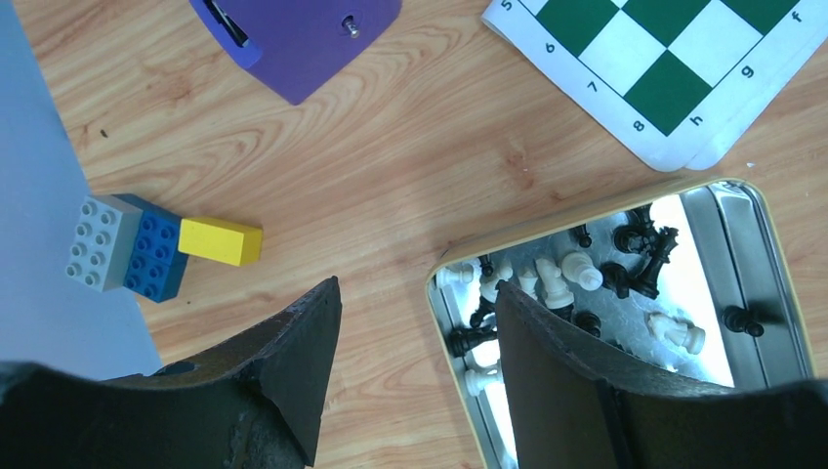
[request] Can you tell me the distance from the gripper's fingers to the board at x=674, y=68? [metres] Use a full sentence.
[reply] Distance from the claw tips to the board at x=674, y=68 is estimated at 0.224 m.
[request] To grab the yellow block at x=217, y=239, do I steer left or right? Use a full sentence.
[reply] Horizontally, the yellow block at x=217, y=239 is offset from the gripper to the left.
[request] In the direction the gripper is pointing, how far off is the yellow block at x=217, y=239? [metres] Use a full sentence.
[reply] Along the gripper's pointing direction, the yellow block at x=217, y=239 lies ahead of the fingertips by 0.104 m.
